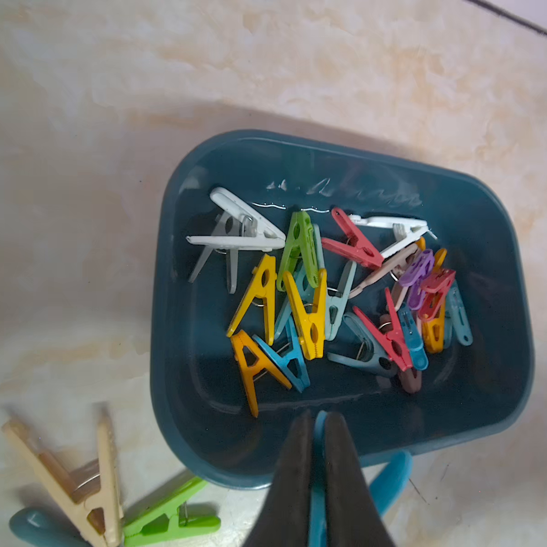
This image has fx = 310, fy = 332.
What's the depth to the green clothespin @ (299, 247) in cm? Digits only. -> 21.4
How far should the hand move laterally to line up with the yellow peg @ (308, 322) in cm? -> 0.2 to the left
Lining up with the green clothespin @ (299, 247) — what's the left/right and up/down move for the gripper in cm? -> 0.8 to the left, 0.1 up
Is the yellow peg @ (308, 322) beyond where the jaws end up after a 5.6 centimeters advance along their pointing direction? (Y/N) -> Y
